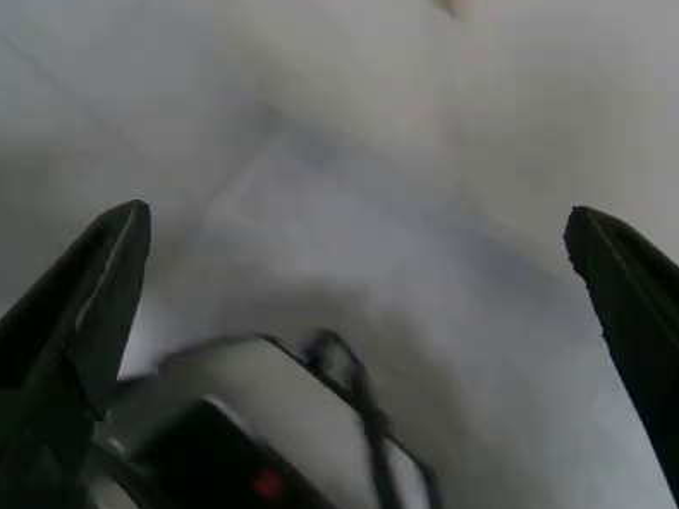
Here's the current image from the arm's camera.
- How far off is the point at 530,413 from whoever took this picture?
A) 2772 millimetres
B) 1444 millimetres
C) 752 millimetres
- C
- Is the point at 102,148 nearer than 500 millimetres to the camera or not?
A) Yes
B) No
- B
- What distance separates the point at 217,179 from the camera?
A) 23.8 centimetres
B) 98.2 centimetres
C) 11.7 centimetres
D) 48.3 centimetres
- B
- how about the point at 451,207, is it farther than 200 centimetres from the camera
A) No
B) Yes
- A
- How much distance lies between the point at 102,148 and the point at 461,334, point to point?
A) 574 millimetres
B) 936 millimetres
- A
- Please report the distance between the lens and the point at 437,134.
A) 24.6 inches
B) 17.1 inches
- A
